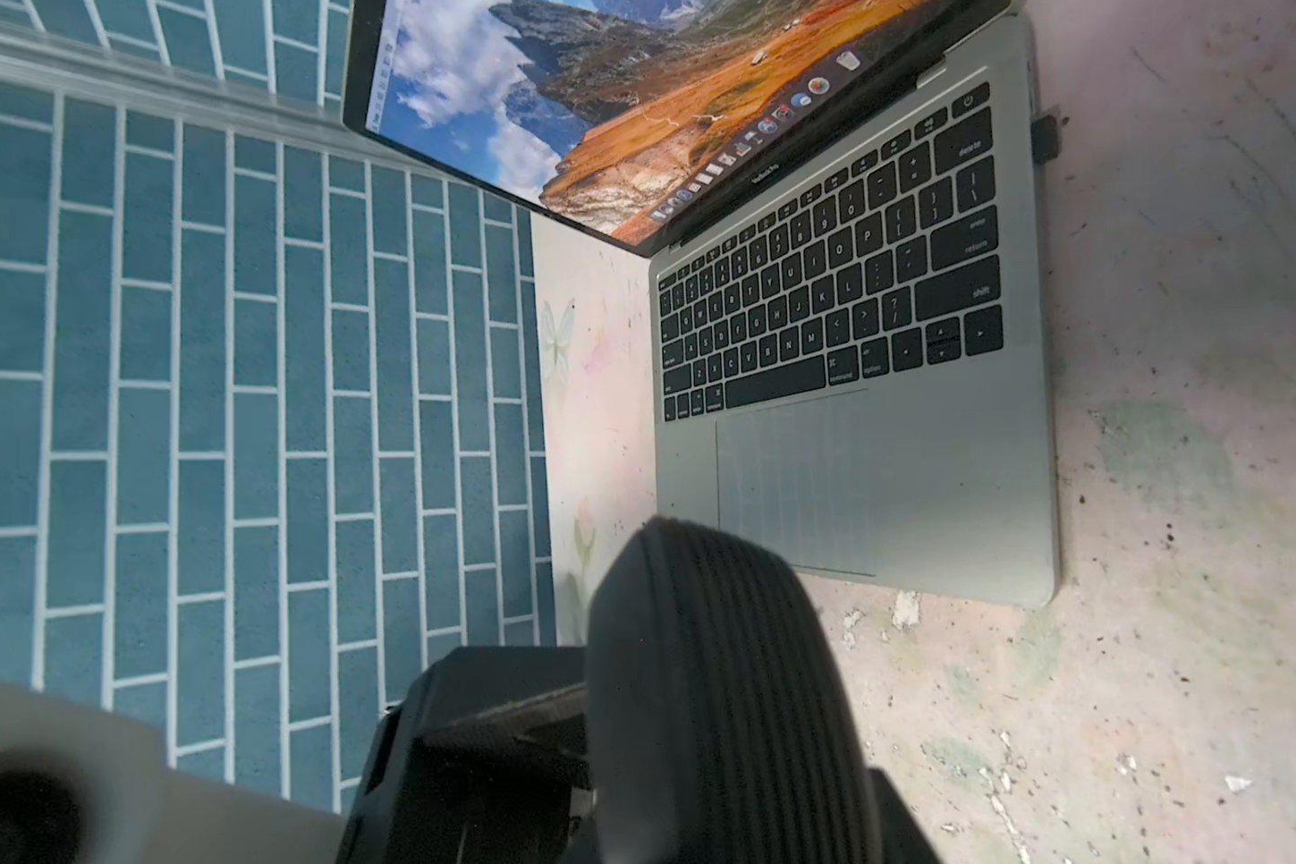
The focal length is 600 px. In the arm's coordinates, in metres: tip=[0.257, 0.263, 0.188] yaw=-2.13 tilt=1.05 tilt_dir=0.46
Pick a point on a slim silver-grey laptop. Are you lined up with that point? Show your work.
Slim silver-grey laptop: pixel (870, 470)
Going straight down, the gripper lands at: (1197, 626)
Offset right in the picture ≈ -0.129 m
Offset up in the picture ≈ 0.044 m
Picture right, in the arm's axes = (cos(yaw), sin(yaw)) = (cos(-2.13), sin(-2.13)) = (-0.531, -0.848)
Picture up, in the arm's axes = (-sin(yaw), cos(yaw)) = (0.848, -0.531)
Move = offset right * picture right + offset up * picture up = -0.129 * (-0.531, -0.848) + 0.044 * (0.848, -0.531) = (0.106, 0.086) m
Target = tip + move = (0.257, 0.263) + (0.106, 0.086) = (0.363, 0.349) m
Length of the move = sqrt(0.106^2 + 0.086^2) = 0.136 m
Lined up (within 0.02 m)? 0.136 >= 0.02, so no
